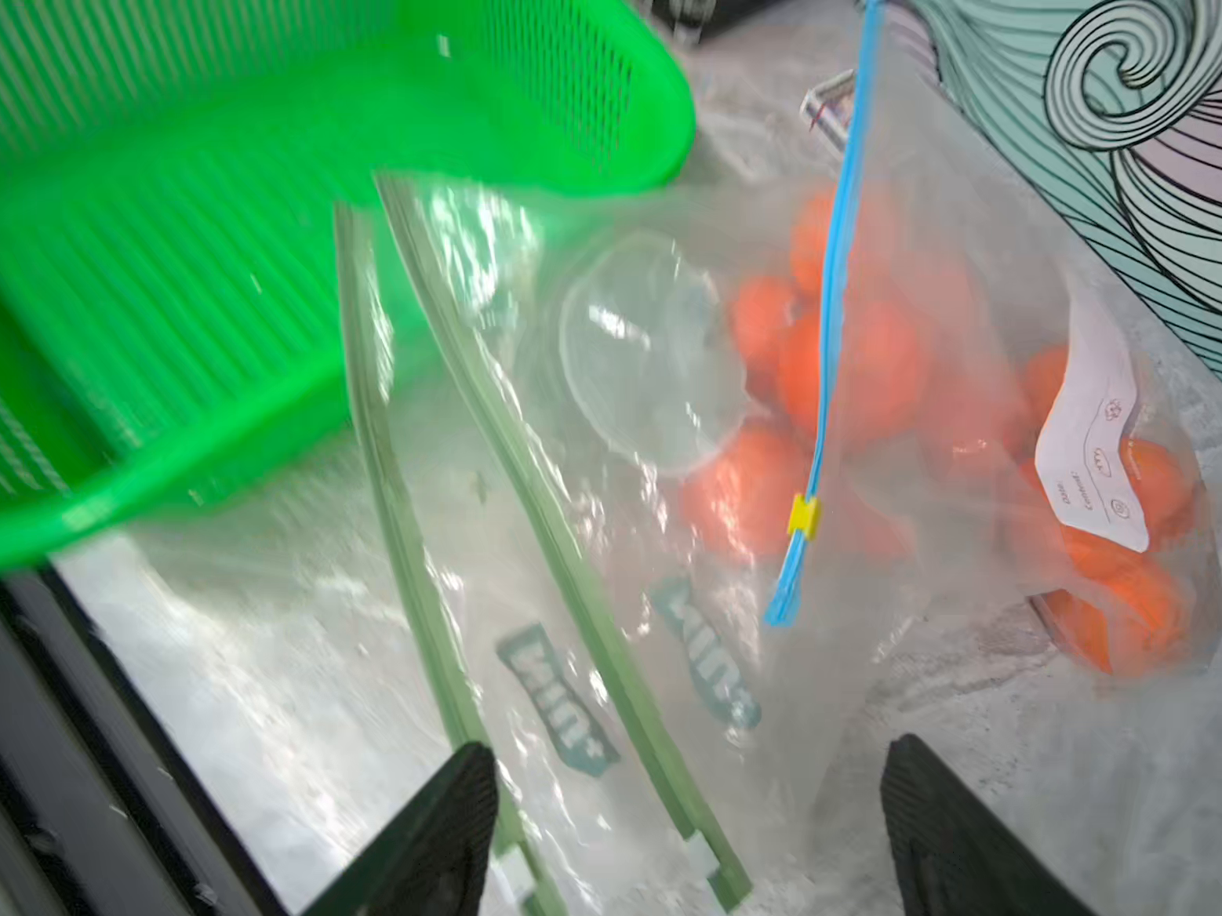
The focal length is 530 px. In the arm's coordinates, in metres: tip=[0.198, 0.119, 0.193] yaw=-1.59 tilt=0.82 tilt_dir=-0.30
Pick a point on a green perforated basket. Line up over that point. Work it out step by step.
Green perforated basket: pixel (143, 145)
Going straight down, the gripper lands at: (571, 691)
Gap right in the image ~ -0.265 m
Gap up in the image ~ 0.278 m
Image right, in the arm's axes = (cos(yaw), sin(yaw)) = (cos(-1.59), sin(-1.59)) = (-0.019, -1.000)
Image up, in the arm's axes = (-sin(yaw), cos(yaw)) = (1.000, -0.019)
Move = gap right * image right + gap up * image up = -0.265 * (-0.019, -1.000) + 0.278 * (1.000, -0.019) = (0.283, 0.260) m
Target = tip + move = (0.198, 0.119) + (0.283, 0.260) = (0.481, 0.379) m
Length of the move = sqrt(0.283**2 + 0.260**2) = 0.384 m
Lined up before the move (within 0.02 m)? 0.384 >= 0.02, so no
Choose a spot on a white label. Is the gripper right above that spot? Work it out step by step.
White label: pixel (1080, 468)
Going straight down, the gripper lands at: (571, 691)
Gap right in the image ~ 0.232 m
Gap up in the image ~ 0.102 m
Image right, in the arm's axes = (cos(yaw), sin(yaw)) = (cos(-1.59), sin(-1.59)) = (-0.019, -1.000)
Image up, in the arm's axes = (-sin(yaw), cos(yaw)) = (1.000, -0.019)
Move = gap right * image right + gap up * image up = 0.232 * (-0.019, -1.000) + 0.102 * (1.000, -0.019) = (0.098, -0.234) m
Target = tip + move = (0.198, 0.119) + (0.098, -0.234) = (0.296, -0.115) m
Length of the move = sqrt(0.098**2 + (-0.234)**2) = 0.254 m
Lined up (within 0.02 m)? 0.254 >= 0.02, so no
